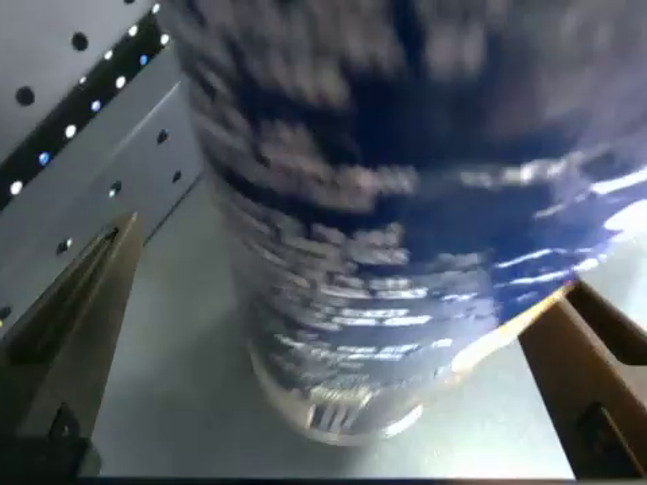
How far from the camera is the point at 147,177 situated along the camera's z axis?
16.7 centimetres

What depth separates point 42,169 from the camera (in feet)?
0.432

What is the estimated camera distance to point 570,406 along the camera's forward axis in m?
0.094

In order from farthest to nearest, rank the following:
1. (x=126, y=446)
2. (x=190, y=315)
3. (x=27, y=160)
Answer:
1. (x=190, y=315)
2. (x=126, y=446)
3. (x=27, y=160)

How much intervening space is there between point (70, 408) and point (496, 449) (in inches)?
5.34

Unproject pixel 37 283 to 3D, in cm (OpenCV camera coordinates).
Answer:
(-9.4, 1.4, 13.8)

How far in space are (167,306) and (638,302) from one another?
0.182 meters

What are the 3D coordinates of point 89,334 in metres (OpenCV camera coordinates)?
(-0.048, 0.019, 0.087)

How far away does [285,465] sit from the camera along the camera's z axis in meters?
0.148

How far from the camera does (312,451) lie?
150mm

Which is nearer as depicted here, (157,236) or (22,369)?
(22,369)

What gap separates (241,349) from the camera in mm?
165

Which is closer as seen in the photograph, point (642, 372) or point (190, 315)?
point (642, 372)

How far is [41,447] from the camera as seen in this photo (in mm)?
60

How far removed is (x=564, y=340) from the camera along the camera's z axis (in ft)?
0.315

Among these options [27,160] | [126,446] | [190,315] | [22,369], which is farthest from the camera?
[190,315]

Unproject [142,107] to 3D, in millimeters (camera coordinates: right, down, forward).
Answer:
(-66, -49, 157)

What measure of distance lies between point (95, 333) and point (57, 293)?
0.011 m

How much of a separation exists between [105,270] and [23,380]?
0.033m

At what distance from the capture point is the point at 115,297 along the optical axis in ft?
0.336

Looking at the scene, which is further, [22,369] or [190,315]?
[190,315]
